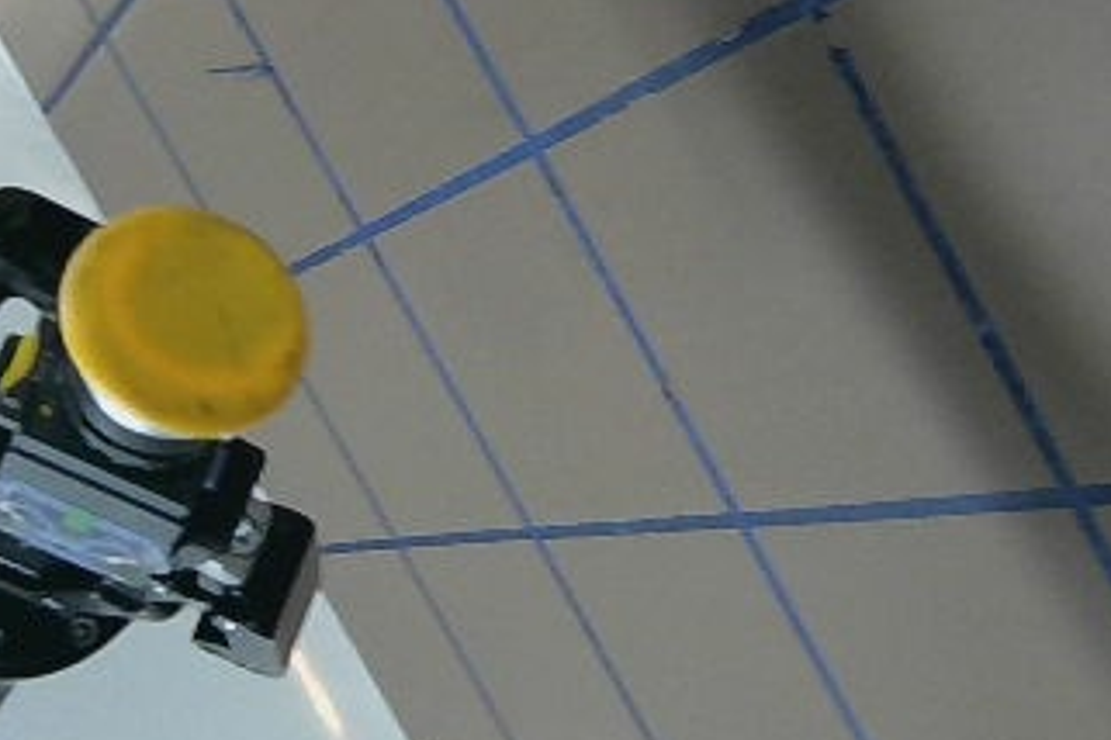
What distance separates the yellow button from the camera in mm?

272

Is the yellow button more than 60 millimetres wide, edge to edge? Write 1 for yes and 0 for no.

0

